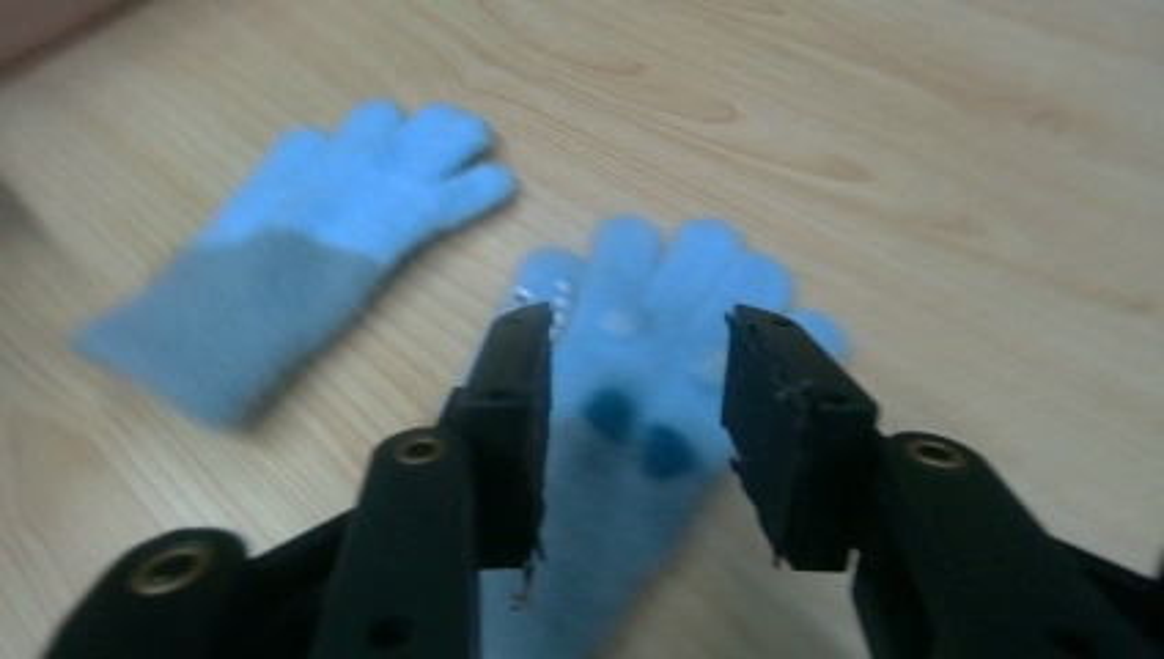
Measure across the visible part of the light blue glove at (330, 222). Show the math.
Real size ≈ 12.7 cm
Opposite edges: (141, 385), (461, 110)
Size in the image = √((461 - 141)² + (385 - 110)²) = 422 px
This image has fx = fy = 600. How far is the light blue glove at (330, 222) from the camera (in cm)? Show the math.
Depth = focal length · real size / size in the image = 600 · 12.7 / 422 = 18.1 cm
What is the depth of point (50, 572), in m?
0.149
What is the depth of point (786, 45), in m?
0.230
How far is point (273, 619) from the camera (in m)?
0.058
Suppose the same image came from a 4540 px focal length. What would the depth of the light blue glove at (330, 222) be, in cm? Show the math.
Depth = focal length · real size / size in the image = 4540 · 12.7 / 422 = 136.6 cm
